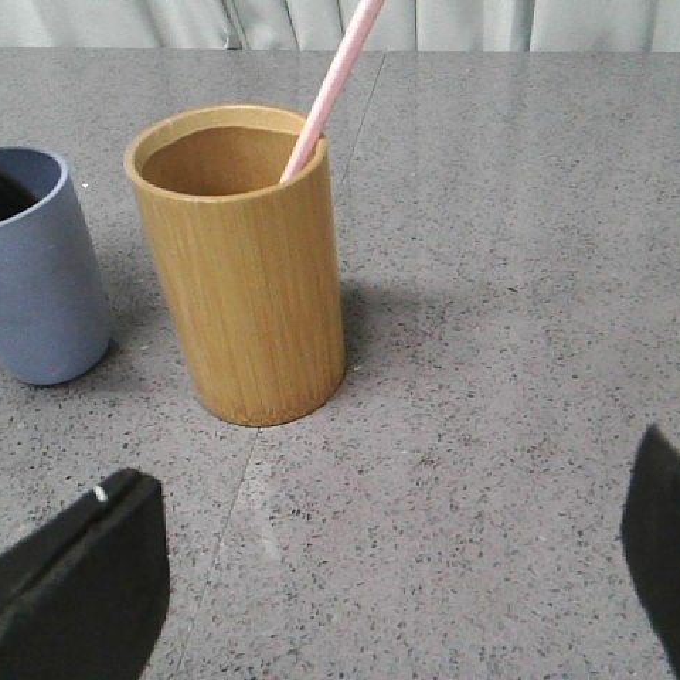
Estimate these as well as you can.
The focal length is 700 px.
Closer to the jaws, the thin pink chopstick located at (350, 55) or is it the bamboo cylinder located at (244, 244)? Answer: the bamboo cylinder
Is 20cm more than the distance from the fingertips to the blue cup located at (17, 279)? Answer: no
